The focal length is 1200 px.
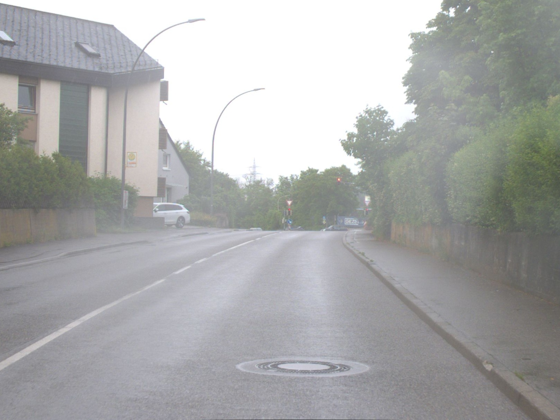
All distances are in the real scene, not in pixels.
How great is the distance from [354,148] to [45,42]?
2158 cm

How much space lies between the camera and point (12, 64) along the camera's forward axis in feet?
183

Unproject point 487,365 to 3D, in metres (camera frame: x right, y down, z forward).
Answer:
(1.80, 1.33, 10.36)

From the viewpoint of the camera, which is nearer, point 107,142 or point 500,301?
point 500,301

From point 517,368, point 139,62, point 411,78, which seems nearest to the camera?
point 517,368

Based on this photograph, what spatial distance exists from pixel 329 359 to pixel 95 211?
112 feet

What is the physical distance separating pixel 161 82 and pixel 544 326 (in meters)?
54.1

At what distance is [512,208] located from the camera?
62.0 ft

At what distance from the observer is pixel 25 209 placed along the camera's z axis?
34565 millimetres

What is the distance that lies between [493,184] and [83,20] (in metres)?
48.5

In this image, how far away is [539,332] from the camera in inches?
487

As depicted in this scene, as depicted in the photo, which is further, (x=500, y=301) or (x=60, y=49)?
(x=60, y=49)

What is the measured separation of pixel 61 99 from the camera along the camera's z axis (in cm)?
5816

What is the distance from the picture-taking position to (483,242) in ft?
75.2

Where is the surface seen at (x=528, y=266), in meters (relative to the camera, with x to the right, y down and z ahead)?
(3.74, 0.84, 18.02)

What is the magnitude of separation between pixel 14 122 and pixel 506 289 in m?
38.5

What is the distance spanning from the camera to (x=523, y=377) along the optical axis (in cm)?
922

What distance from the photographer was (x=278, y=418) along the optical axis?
8.22 m

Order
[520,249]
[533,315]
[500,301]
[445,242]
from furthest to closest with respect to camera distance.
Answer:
1. [445,242]
2. [520,249]
3. [500,301]
4. [533,315]

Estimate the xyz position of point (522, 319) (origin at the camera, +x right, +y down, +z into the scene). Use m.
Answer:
(2.78, 1.24, 13.72)

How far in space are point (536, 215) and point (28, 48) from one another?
44.6m

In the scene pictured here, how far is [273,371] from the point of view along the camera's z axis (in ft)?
33.9
